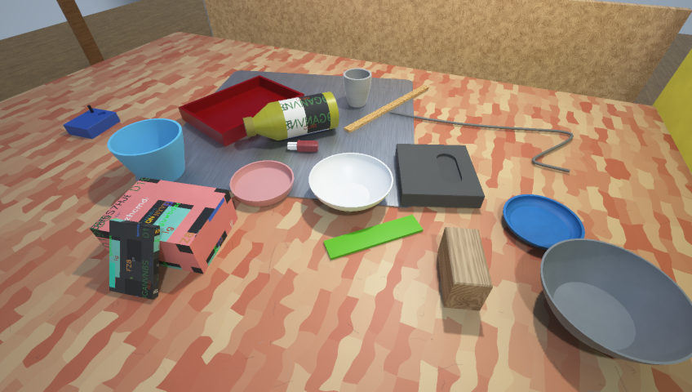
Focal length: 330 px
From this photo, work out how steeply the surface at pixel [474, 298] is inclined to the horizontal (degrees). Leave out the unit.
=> 90
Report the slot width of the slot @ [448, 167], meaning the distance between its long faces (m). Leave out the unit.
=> 0.028
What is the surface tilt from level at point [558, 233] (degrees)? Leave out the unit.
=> 0
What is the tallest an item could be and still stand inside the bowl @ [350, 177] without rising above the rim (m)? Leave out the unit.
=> 0.031
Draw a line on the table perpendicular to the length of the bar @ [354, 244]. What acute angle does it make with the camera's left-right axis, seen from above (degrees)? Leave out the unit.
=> 69
